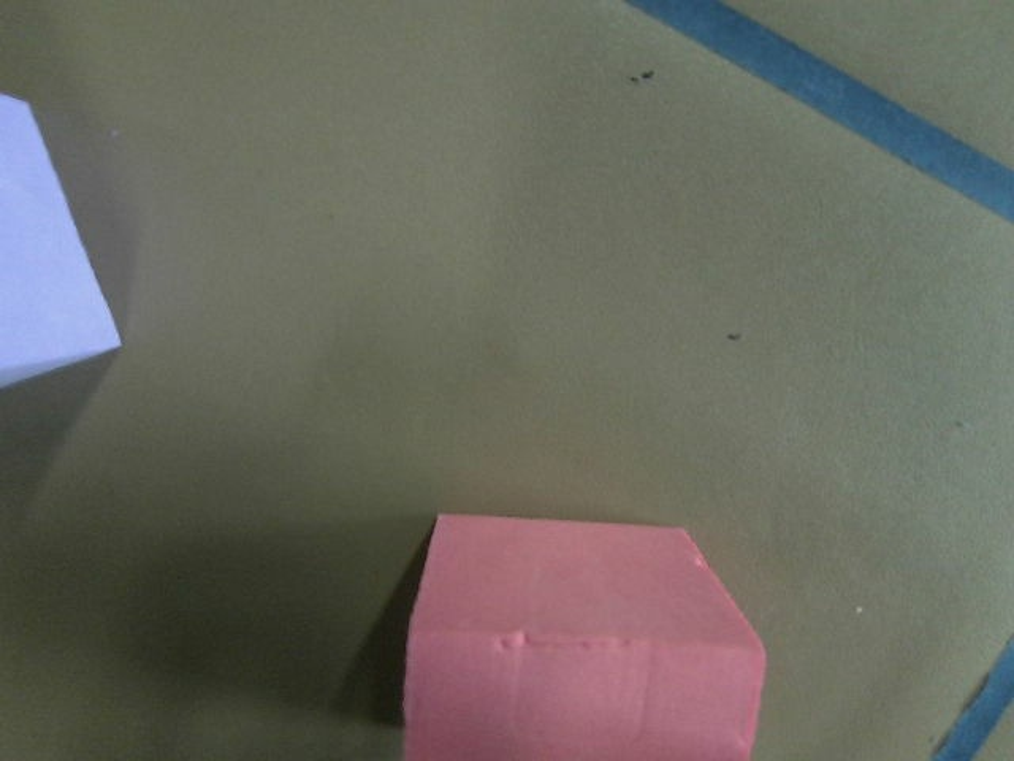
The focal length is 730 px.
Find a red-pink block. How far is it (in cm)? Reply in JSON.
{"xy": [567, 641], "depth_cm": 12.6}
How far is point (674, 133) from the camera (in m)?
0.171
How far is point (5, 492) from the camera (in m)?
0.181
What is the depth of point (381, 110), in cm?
17.0
